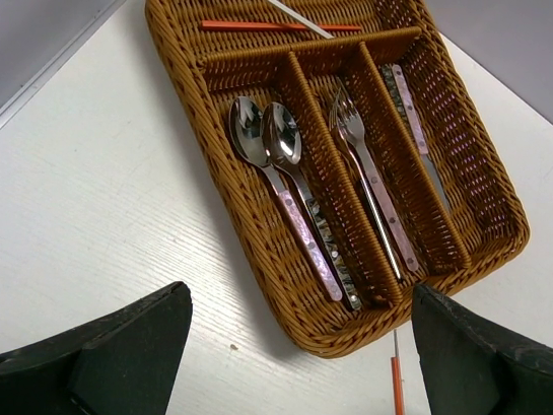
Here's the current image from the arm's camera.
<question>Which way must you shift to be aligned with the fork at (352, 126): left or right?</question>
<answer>right</answer>
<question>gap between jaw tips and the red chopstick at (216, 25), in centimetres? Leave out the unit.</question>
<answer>35.3</answer>
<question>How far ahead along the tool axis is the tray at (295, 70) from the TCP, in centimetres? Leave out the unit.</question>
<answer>27.8</answer>
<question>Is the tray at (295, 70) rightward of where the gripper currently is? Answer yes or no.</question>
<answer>No.</answer>
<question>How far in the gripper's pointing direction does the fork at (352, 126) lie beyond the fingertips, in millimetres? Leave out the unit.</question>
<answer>288</answer>
